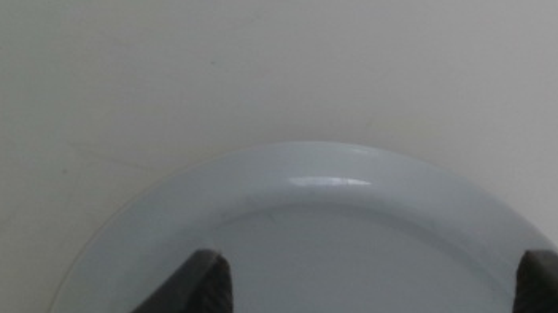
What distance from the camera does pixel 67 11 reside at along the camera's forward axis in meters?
0.367

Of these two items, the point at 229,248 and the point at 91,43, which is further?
the point at 91,43

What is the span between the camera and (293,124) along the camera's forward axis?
13.10 inches

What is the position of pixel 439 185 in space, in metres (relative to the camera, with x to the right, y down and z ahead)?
(0.066, 0.012, 0.291)

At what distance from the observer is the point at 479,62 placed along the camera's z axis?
391 mm

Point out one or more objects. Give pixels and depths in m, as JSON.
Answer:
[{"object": "grey-blue bowl", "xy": [307, 266], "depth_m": 0.268}]

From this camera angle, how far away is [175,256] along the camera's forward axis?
0.861 feet

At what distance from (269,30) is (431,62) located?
0.294ft

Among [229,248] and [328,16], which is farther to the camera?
[328,16]

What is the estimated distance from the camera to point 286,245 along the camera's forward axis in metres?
0.274

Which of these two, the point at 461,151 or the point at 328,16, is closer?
the point at 461,151

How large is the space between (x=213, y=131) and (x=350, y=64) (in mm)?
90

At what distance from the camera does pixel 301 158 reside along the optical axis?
11.34 inches

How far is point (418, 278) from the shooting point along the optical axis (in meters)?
0.271

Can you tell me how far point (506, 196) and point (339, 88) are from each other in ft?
0.317

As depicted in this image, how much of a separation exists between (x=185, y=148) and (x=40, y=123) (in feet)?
0.198

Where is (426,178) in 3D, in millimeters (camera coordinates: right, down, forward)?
(61, 9, 293)

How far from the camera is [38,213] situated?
278 mm
